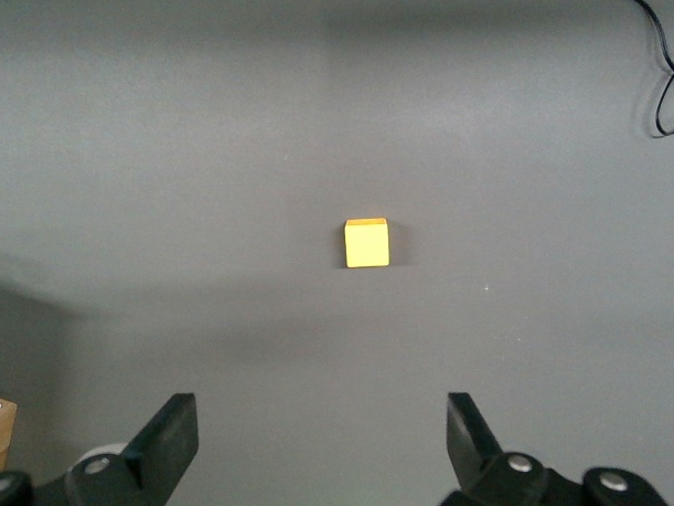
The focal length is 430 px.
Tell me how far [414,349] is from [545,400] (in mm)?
200

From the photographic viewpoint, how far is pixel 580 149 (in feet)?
1.690

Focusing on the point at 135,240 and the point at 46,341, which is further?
the point at 46,341

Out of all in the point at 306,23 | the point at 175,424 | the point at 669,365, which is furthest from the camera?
the point at 669,365

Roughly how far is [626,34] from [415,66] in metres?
0.243

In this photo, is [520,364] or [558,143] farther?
[520,364]

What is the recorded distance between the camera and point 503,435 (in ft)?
1.978

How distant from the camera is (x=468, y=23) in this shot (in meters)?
0.494

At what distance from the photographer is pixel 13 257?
1.939ft

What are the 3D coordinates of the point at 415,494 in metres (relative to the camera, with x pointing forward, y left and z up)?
(0.632, -0.118, -0.362)

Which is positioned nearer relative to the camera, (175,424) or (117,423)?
(175,424)

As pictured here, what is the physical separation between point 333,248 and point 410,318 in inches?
5.57

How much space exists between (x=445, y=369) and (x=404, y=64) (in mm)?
399

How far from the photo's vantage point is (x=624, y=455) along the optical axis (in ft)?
1.964

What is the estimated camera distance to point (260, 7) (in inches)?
19.84

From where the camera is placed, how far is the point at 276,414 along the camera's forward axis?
2.027 feet

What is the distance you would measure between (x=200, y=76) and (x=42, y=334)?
0.430 metres

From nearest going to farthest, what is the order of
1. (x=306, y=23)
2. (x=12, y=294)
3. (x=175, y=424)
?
(x=175, y=424), (x=306, y=23), (x=12, y=294)

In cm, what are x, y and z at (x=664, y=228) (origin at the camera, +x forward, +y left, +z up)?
(52.9, -41.3, 3.1)

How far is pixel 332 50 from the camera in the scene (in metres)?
0.509

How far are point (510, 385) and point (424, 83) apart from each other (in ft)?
1.366

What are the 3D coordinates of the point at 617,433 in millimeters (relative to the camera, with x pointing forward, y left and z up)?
(592, -397, -256)

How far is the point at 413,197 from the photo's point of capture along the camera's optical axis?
540 millimetres
